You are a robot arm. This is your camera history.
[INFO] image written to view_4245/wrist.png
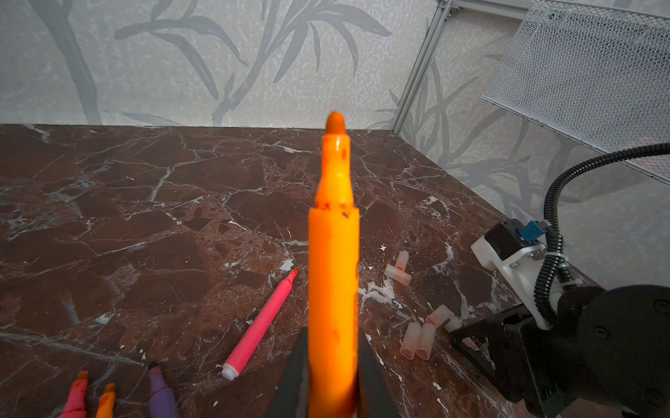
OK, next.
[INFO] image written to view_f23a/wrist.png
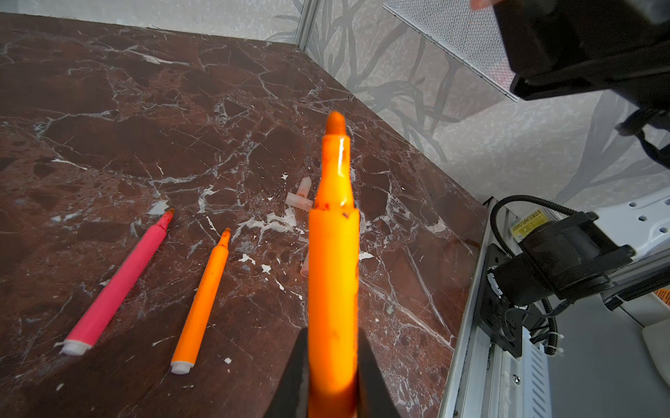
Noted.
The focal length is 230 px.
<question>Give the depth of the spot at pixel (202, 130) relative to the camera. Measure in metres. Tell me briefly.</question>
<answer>Around 0.335 metres.</answer>
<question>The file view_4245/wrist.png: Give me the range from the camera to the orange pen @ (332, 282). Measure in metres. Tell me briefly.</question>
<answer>Maybe 0.061 metres.</answer>
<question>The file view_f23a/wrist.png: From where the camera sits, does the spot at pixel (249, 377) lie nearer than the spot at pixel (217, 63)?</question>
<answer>Yes.</answer>
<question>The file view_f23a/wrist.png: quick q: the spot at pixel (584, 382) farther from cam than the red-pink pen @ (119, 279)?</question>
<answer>Yes.</answer>
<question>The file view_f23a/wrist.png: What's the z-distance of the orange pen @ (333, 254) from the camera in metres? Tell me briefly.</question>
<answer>0.064 metres.</answer>
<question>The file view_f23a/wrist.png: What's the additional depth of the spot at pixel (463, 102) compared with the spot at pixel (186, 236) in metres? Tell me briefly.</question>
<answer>Around 0.353 metres deeper.</answer>
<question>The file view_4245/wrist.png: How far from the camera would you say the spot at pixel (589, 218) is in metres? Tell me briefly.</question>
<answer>0.523 metres.</answer>
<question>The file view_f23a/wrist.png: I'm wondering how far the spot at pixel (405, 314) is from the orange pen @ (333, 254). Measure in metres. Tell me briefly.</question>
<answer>Estimated: 0.266 metres.</answer>
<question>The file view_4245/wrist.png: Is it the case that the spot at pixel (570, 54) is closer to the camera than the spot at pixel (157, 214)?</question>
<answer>No.</answer>
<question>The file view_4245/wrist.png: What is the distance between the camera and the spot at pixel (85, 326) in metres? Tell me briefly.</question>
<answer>About 0.201 metres from the camera.</answer>
